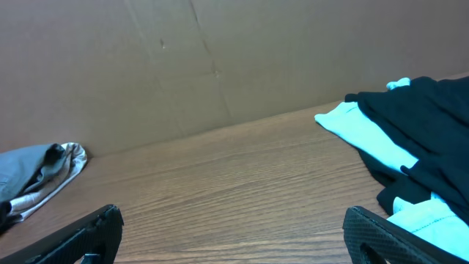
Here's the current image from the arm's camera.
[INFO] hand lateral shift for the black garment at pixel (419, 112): 31.8 centimetres right.
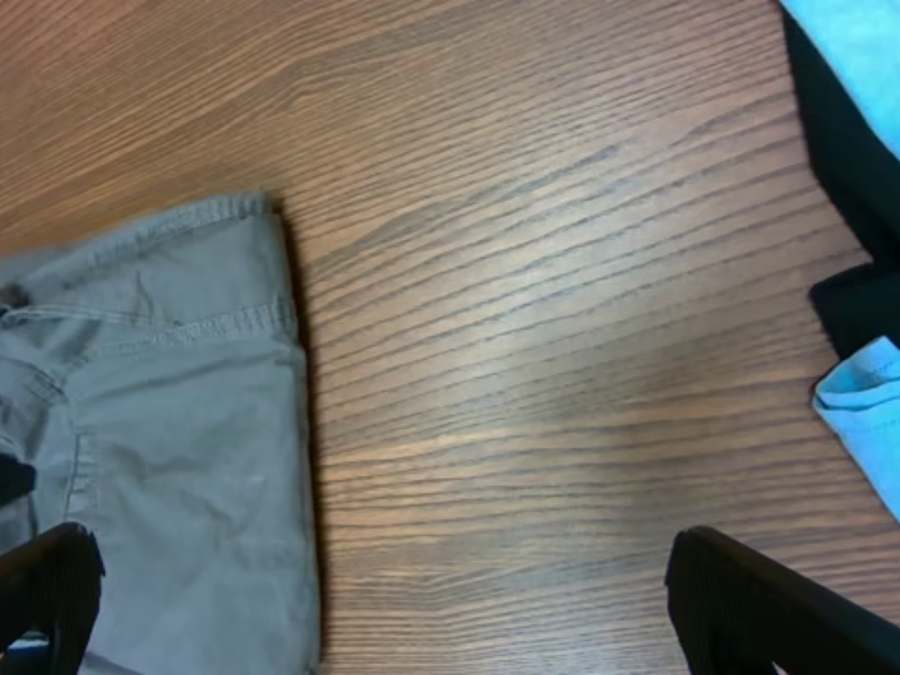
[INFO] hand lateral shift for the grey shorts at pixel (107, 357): 17.4 centimetres left.
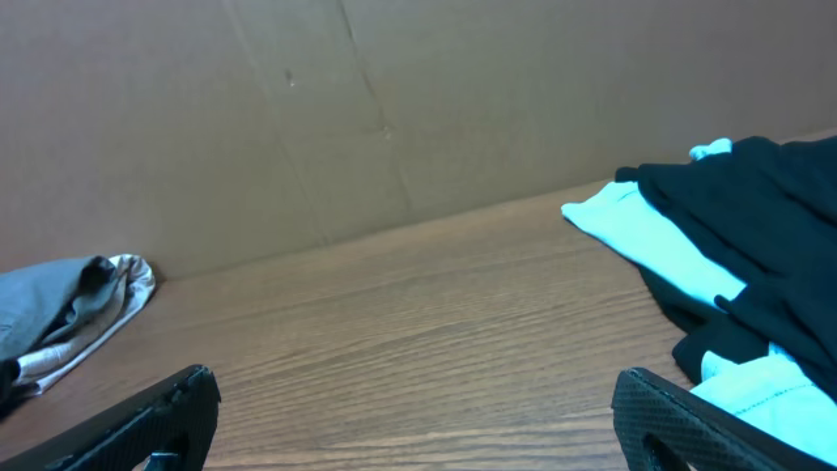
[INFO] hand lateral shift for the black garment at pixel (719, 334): 19.6 centimetres right.
